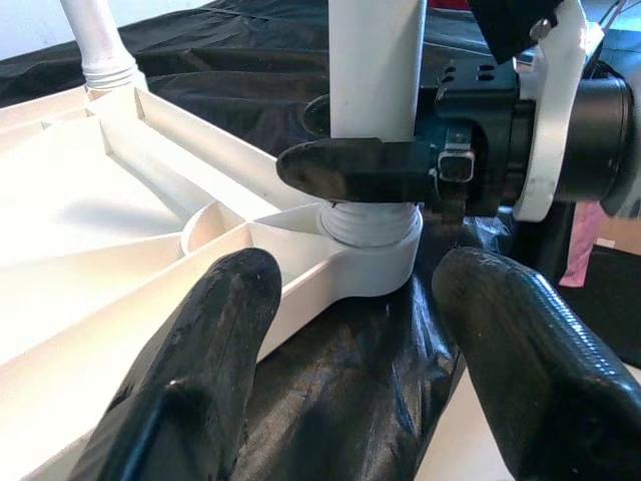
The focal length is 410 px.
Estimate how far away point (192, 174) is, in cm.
24.4
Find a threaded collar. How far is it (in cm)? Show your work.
Pixel: (369, 221)
Endpoints: (317, 224), (410, 226)
Size in the image = sqrt((410 - 317)^2 + (226 - 224)^2) = 93 px
True size: about 4.3 cm
Depth = focal length * true size / size in the image = 410 * 4.3 / 93 = 19.0 cm
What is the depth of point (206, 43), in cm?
50.7
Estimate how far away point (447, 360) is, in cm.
17.3
